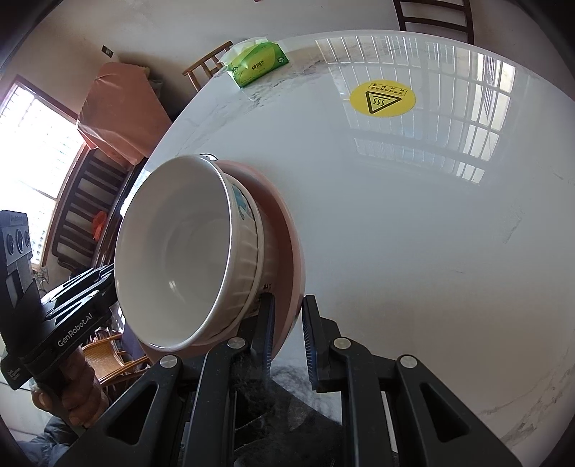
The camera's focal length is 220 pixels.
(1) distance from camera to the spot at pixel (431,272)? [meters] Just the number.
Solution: 0.157
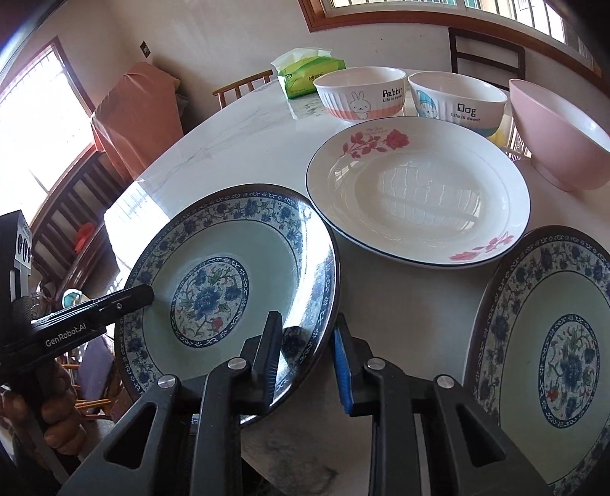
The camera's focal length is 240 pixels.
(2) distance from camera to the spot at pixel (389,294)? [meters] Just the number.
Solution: 0.128
